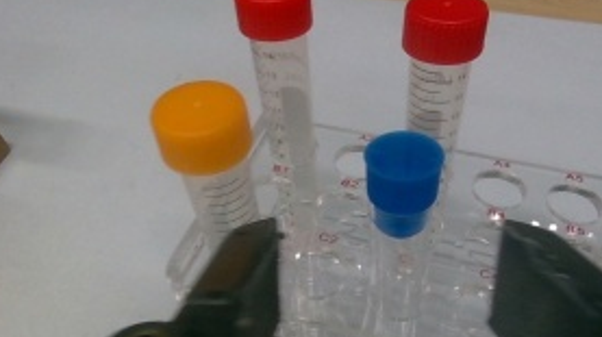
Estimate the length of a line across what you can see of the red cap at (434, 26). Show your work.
True span ≈ 2.0 cm
Opposite edges: (404, 23), (486, 31)
Span in the image = √((486 − 404)² + (31 − 23)²) = 82 px
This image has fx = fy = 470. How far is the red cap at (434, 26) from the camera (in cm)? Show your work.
Depth = focal length × true span ÷ span in the image = 470 × 2.0 ÷ 82 = 11.5 cm
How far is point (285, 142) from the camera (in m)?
0.157
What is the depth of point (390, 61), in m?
0.328
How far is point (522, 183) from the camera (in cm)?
15.5
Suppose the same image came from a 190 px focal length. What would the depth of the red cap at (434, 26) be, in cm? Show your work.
Depth = focal length × true span ÷ span in the image = 190 × 2.0 ÷ 82 = 4.6 cm
